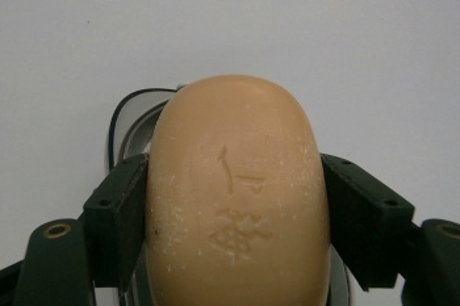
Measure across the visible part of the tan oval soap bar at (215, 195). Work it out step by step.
Physical span: about 4.9 cm
Opposite edges: (147, 195), (325, 195)
Span in the image = 325 - 147 = 178 px
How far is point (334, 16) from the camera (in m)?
0.240
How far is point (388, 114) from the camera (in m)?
0.199
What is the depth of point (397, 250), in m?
0.067
